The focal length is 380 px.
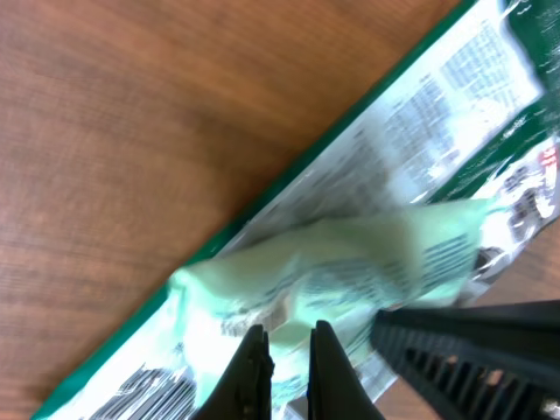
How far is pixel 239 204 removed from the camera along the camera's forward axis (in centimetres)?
14.7

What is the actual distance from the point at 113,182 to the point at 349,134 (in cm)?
8.9

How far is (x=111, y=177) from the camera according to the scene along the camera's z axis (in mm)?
129

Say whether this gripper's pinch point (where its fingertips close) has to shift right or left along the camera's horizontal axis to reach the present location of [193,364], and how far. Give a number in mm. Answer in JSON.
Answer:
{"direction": "left", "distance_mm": 36}

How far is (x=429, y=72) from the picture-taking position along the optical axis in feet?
0.497

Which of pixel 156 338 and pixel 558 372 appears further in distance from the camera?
pixel 156 338

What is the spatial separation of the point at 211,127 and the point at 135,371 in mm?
102

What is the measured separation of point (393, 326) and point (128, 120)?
0.398ft

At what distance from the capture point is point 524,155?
177 millimetres

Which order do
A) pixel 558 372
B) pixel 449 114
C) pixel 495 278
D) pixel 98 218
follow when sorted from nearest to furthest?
pixel 558 372, pixel 98 218, pixel 449 114, pixel 495 278

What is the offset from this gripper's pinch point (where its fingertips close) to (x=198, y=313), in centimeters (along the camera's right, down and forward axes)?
(-2.9, 0.1, 3.4)

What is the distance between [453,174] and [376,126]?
4.5cm

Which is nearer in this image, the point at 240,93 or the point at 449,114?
the point at 240,93

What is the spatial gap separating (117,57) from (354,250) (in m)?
0.100

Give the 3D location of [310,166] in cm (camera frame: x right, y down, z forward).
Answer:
(1.2, -1.7, 15.0)

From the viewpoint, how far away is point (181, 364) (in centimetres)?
15.6

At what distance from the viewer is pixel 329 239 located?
0.139m

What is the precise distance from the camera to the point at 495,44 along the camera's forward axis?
15.5 centimetres

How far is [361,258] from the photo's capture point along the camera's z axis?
5.26 inches

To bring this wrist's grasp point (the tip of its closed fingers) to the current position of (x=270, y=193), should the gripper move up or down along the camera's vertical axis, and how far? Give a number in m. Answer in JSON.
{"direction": "up", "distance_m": 0.041}

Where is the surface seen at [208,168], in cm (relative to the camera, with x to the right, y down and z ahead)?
(-2.6, -1.5, 13.9)

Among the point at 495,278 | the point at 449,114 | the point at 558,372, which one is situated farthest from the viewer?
the point at 495,278

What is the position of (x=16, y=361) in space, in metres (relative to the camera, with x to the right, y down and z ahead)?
(-0.097, 0.056, 0.141)

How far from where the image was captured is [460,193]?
6.69 inches

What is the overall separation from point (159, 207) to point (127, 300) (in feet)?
0.130

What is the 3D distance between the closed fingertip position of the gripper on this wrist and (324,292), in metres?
0.037
